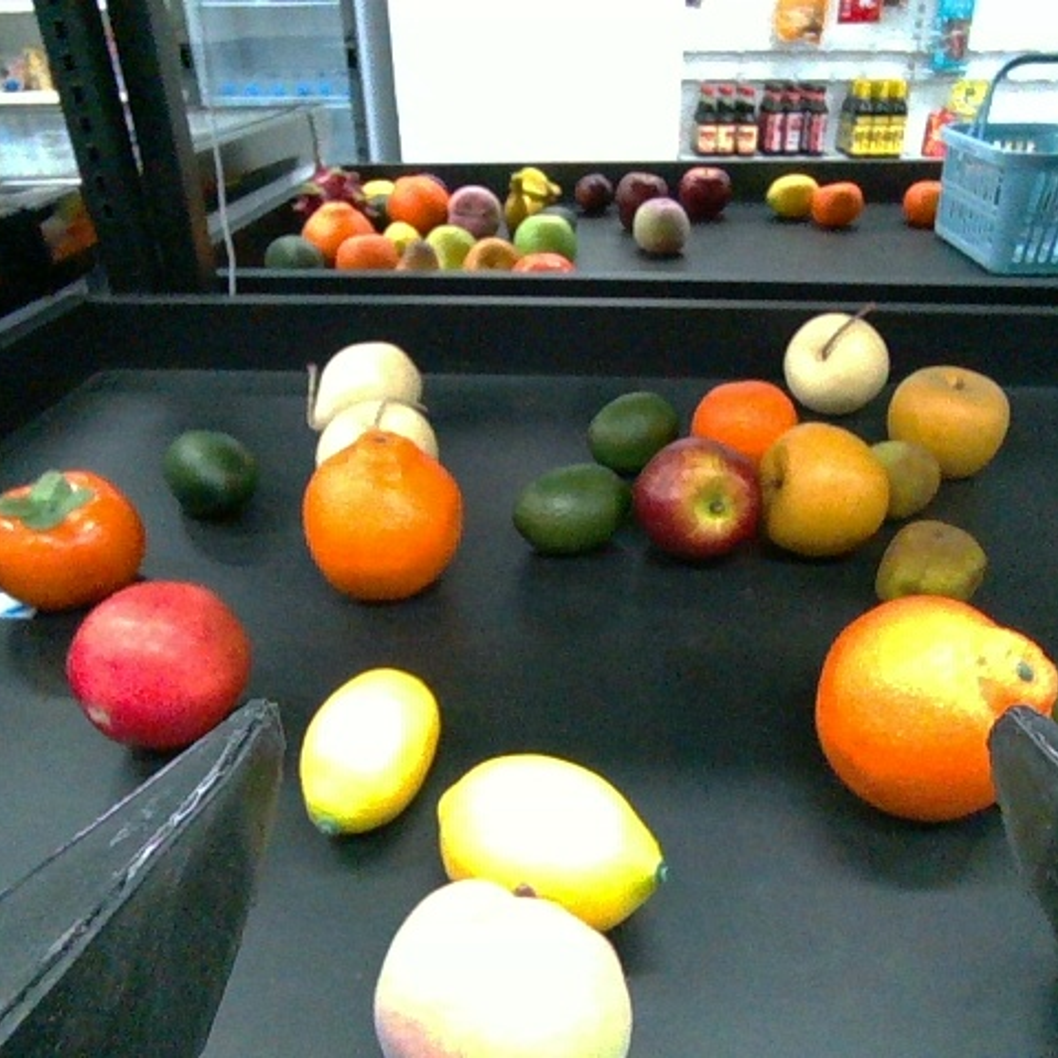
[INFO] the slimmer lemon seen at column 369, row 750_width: 6.4 centimeters
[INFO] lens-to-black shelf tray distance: 53.0 centimeters
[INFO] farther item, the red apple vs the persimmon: The persimmon
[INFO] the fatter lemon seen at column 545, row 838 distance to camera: 33.7 centimeters
